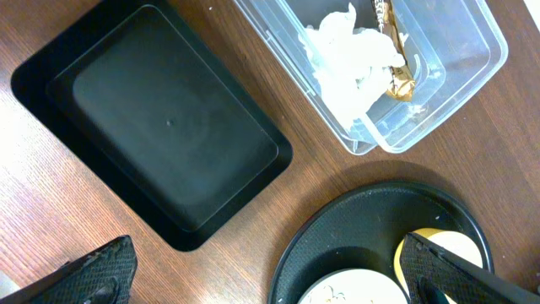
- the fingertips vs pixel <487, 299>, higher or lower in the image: higher
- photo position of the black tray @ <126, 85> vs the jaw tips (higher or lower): higher
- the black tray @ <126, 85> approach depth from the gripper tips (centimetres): 26.4
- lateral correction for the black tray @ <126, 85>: left
